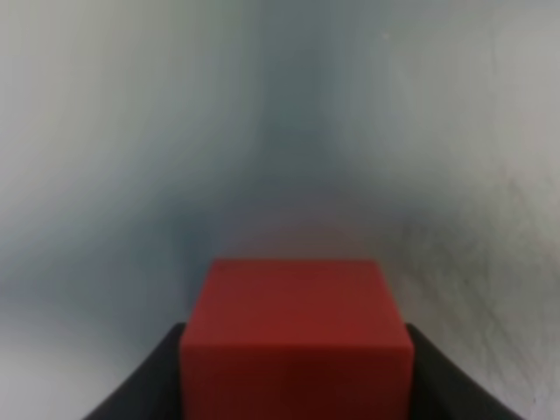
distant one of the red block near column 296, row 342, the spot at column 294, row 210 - The spot at column 294, row 210.
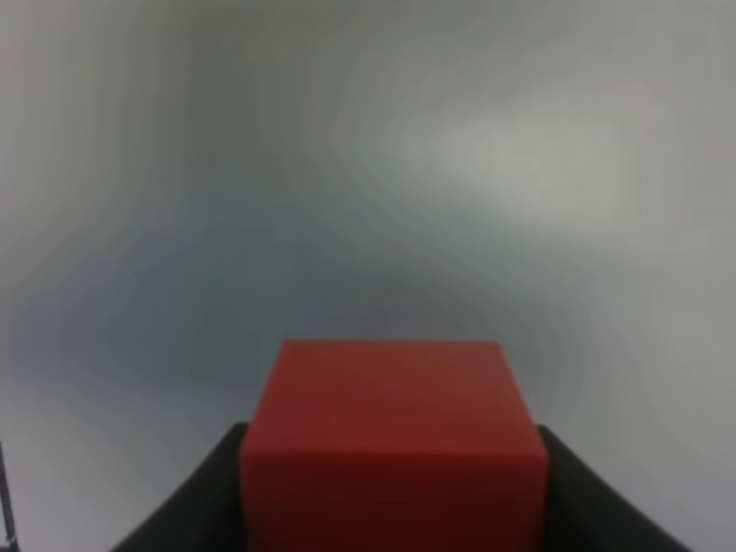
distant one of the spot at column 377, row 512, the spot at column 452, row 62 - The spot at column 452, row 62.
